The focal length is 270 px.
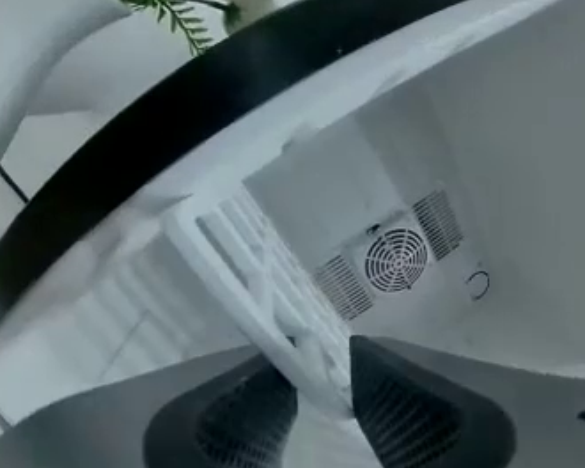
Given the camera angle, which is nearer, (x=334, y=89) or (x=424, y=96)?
(x=334, y=89)

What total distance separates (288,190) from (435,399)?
0.230 meters

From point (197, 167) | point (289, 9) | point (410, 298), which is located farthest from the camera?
point (410, 298)

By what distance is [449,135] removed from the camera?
0.817 ft

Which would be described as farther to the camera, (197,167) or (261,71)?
(197,167)

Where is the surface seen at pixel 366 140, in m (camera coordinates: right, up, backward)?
(0.075, 0.096, -0.256)

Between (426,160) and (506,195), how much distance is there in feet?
0.308

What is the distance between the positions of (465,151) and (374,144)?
0.101 metres

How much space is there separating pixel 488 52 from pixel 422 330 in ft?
1.102

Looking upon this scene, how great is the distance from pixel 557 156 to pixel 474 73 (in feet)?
0.317

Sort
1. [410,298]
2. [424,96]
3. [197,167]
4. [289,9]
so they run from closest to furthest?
[289,9]
[197,167]
[424,96]
[410,298]

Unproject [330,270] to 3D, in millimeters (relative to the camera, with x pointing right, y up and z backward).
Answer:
(42, -41, -298)

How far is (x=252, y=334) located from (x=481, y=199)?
300 millimetres

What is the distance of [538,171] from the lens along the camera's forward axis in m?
0.167

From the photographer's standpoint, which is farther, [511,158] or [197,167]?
[511,158]

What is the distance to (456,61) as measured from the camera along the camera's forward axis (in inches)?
7.03

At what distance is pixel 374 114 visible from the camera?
24.8 cm

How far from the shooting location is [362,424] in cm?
10.2

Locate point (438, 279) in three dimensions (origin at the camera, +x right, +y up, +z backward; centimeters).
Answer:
(18.5, -6.1, -31.1)

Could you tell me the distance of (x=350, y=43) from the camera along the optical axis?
57 mm

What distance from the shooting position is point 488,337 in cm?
29.2

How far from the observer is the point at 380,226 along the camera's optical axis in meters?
0.284

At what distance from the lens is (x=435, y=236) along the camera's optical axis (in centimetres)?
29.2
